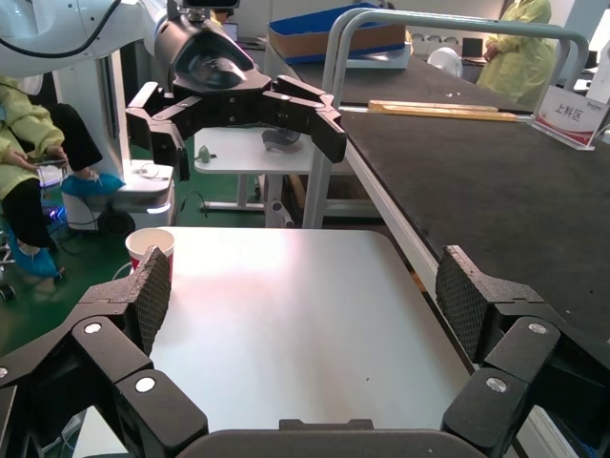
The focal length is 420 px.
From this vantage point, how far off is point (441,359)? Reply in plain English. The estimated depth of point (441,359) from the camera is 0.629 m.
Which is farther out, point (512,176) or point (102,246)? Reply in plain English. In terms of distance to the camera, between point (512,176) and point (102,246) the larger belongs to point (102,246).
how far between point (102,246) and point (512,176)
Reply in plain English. The segment joining point (102,246) and point (512,176) has a length of 2.006 m.
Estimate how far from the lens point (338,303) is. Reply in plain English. The estimated depth of point (338,303) from the camera is 0.719 m.
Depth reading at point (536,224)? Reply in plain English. Measured from the camera, point (536,224) is 0.631 m away.
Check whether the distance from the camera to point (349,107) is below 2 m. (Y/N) Y
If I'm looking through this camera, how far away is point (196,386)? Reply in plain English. The camera is separated from point (196,386) by 0.557 m.
